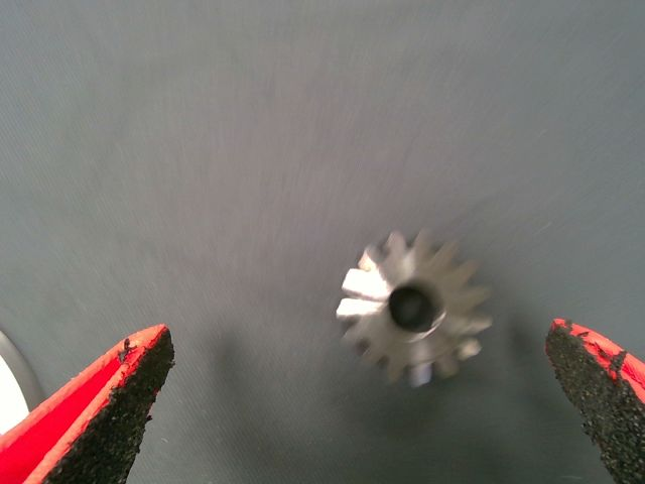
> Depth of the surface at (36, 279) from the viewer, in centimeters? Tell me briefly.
Estimated at 13.7 centimeters.
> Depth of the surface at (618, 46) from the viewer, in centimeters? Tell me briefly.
Maybe 12.6 centimeters.
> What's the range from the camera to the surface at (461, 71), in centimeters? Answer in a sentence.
It's 12.6 centimeters away.
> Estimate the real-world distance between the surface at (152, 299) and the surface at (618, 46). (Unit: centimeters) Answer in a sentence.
I'd say 17.9 centimeters.
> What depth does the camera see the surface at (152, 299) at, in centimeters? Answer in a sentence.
The surface at (152, 299) sits about 13.8 centimeters away.
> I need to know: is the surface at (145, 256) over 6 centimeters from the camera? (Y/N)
Y
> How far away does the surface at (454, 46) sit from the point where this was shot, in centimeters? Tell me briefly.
Somewhere near 12.6 centimeters.
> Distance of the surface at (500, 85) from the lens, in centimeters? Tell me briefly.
Approximately 12.6 centimeters.
